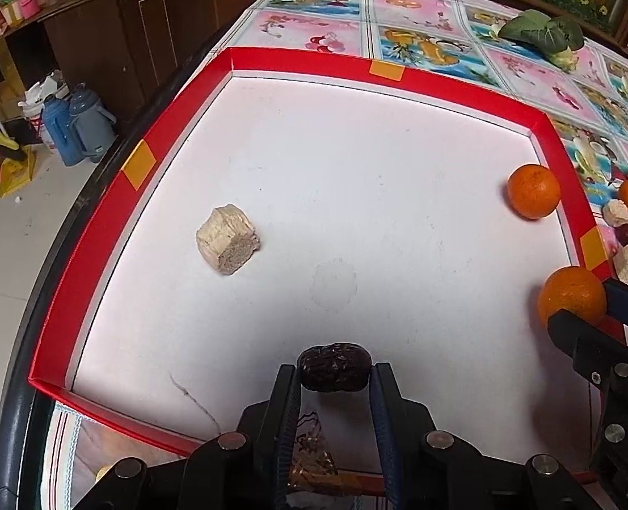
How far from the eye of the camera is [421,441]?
7.1 cm

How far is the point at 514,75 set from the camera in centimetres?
31.6

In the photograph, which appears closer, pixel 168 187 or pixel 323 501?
pixel 323 501

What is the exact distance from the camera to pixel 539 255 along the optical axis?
17.0cm

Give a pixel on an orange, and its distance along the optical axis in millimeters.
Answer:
(571, 295), 130 millimeters

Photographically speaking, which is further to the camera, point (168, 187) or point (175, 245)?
point (168, 187)

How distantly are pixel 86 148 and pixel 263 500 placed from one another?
1.656 m

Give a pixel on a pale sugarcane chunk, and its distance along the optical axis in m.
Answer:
(227, 245), 0.142 m

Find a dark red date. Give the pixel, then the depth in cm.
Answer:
(334, 366), 11.6 cm

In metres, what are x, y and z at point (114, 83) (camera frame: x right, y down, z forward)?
(-0.847, -0.741, 1.176)

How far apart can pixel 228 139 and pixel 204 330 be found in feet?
0.412

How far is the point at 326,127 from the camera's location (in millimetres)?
217

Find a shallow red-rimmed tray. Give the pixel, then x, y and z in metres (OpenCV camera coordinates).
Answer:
[312, 62], at (-0.003, -0.147, 0.238)

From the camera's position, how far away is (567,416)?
0.394 ft

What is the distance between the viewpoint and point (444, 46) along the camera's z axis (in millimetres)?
337

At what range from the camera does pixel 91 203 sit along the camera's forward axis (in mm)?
192

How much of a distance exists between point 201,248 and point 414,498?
0.124 m

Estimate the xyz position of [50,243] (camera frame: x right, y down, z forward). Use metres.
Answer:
(-1.040, -0.072, 1.089)

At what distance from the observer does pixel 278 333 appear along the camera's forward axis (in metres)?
0.143

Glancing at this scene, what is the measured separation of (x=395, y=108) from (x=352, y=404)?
0.667 ft

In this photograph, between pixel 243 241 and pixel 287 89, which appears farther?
pixel 287 89
